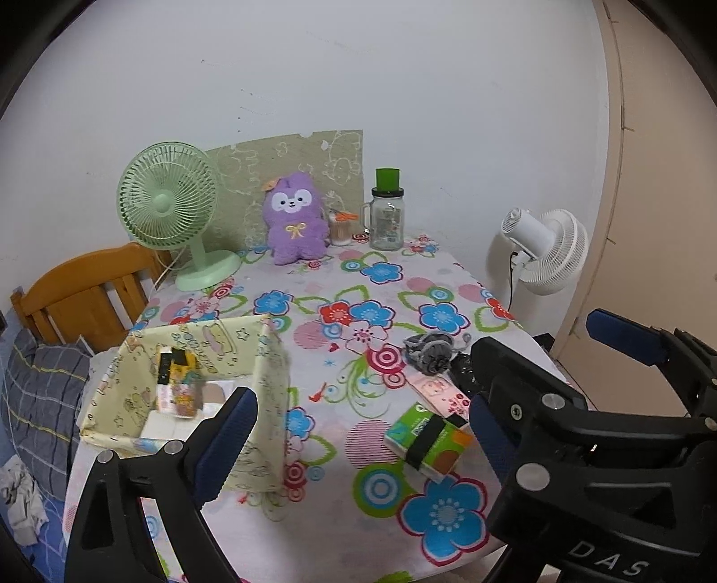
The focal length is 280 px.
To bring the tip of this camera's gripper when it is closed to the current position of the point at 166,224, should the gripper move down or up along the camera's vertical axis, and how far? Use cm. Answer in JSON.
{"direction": "up", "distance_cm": 19.6}

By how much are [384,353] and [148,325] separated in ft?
1.495

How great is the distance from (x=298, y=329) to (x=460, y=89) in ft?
2.459

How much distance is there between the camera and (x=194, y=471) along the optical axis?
61mm

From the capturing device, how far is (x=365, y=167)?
2.089ft

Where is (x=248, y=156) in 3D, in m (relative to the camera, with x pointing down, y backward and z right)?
(-0.381, -0.552, -0.273)

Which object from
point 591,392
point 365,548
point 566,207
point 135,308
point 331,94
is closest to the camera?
point 365,548

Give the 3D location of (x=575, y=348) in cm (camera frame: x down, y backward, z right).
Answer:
(18.1, -109.9, 110.2)

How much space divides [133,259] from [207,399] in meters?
0.606

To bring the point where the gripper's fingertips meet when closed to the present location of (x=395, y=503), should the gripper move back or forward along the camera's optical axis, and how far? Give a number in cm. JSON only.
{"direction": "forward", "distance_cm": 7.3}

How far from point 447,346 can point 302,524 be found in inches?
9.69

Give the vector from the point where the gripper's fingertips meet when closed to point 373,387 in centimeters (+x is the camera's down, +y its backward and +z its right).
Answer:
(5.3, -18.7, 1.4)

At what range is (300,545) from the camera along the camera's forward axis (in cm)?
17.0

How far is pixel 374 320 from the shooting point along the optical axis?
420 millimetres

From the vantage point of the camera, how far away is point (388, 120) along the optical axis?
0.572 m

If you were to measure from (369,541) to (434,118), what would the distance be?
2.769 feet

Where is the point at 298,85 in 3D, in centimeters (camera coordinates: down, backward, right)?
(-53.8, -47.3, -14.8)

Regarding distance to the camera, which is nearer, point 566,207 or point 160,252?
point 160,252

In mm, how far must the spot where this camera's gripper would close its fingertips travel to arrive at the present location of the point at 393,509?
158

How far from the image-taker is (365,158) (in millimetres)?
625

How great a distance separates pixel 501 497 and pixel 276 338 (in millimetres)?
268

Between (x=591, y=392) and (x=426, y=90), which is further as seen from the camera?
(x=591, y=392)

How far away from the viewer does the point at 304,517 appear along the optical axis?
193 mm

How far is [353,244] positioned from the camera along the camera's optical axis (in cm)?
66.5

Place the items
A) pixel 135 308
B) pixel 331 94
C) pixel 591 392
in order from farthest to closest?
pixel 591 392 → pixel 135 308 → pixel 331 94

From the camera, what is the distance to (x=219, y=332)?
0.271 meters
